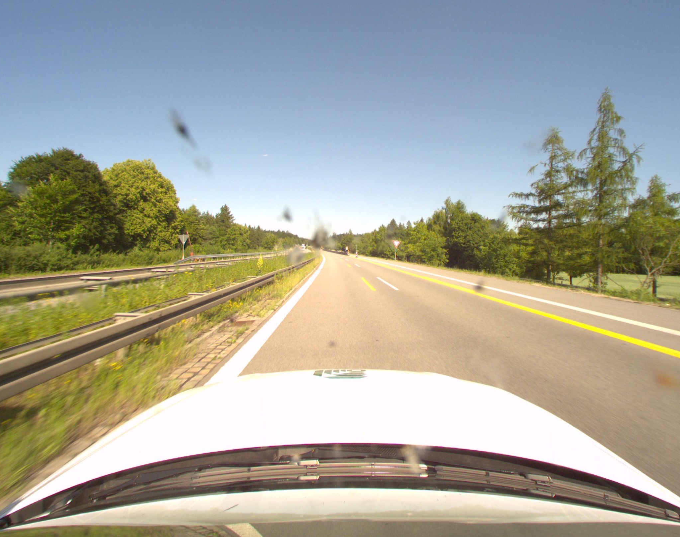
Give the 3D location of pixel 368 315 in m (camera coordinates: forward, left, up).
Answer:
(7.39, -0.65, -1.05)

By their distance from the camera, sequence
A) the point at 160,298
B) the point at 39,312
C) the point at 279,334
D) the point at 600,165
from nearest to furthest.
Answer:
the point at 39,312, the point at 160,298, the point at 279,334, the point at 600,165

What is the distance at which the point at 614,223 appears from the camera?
1479cm

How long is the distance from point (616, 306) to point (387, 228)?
63.5 meters

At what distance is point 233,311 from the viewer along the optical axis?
23.7 ft

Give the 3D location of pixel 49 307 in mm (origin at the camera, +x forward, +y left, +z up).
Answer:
(3770, 3428, -452)

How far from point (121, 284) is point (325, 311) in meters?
4.28

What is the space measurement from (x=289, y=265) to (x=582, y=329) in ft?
41.0

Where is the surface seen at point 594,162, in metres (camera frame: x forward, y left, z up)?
(15.22, -12.12, 4.99)

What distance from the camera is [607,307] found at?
8162mm

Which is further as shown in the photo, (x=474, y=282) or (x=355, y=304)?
(x=474, y=282)

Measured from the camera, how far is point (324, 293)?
37.3 feet

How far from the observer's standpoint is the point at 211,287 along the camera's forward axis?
7.18 m

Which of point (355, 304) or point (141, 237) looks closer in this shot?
point (355, 304)

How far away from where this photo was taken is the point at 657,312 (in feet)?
24.8

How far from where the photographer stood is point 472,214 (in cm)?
6884

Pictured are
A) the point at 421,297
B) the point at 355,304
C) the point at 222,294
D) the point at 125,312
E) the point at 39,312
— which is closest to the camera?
the point at 39,312

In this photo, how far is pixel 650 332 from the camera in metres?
5.77

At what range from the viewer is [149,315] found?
4.07 metres

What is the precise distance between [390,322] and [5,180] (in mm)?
67821

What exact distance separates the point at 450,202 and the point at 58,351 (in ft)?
274

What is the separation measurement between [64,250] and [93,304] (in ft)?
72.8

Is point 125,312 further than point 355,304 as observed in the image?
No
